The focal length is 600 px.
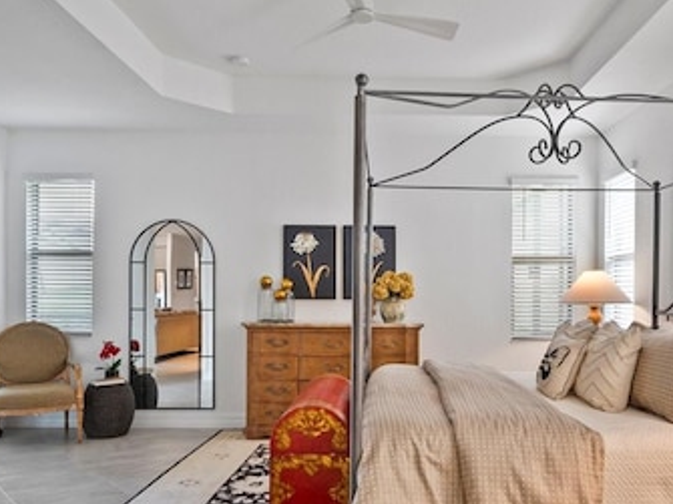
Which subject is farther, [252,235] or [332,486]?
[252,235]

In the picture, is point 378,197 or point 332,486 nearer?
point 332,486

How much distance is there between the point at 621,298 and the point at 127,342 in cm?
417

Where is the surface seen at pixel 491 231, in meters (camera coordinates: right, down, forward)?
(1.41, -0.17, 5.31)

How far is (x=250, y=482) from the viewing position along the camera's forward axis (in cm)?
375

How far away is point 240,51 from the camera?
14.7 feet

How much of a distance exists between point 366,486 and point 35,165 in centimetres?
483

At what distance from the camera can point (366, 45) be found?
14.0ft

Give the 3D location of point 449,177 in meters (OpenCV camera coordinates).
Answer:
(1.04, -0.66, 5.41)

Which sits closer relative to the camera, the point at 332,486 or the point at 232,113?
the point at 332,486

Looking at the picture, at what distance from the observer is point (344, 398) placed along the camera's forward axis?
296 cm

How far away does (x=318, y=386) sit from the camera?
3141 millimetres

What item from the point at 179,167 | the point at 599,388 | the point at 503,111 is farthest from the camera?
the point at 179,167

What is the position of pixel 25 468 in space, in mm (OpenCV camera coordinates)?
(-2103, 1492, 4204)

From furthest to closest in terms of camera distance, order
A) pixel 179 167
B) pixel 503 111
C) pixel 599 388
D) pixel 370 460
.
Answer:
1. pixel 179 167
2. pixel 503 111
3. pixel 599 388
4. pixel 370 460

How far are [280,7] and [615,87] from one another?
226 cm

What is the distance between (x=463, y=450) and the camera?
2.05m

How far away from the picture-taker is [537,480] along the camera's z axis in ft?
6.57

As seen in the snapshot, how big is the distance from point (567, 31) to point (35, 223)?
469cm

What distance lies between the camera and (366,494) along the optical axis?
6.67 feet

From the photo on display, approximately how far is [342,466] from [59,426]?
3674 mm

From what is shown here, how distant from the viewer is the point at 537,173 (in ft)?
17.5

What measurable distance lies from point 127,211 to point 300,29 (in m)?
2.48
